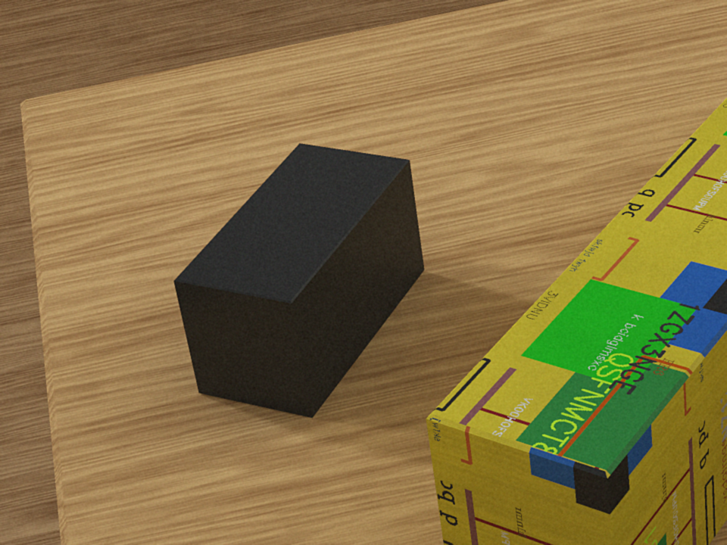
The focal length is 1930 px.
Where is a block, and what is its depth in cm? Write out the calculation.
Location: (301, 278)
Edges: (209, 394), (388, 156)
Apparent span = √((388 − 209)² + (394 − 156)²) = 298 px
True span ≈ 7.1 cm
Depth = focal length × true span ÷ apparent span = 1930 × 7.1 ÷ 298 = 46.0 cm
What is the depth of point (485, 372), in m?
0.364
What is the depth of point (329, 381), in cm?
44.1
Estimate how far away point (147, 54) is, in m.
2.660
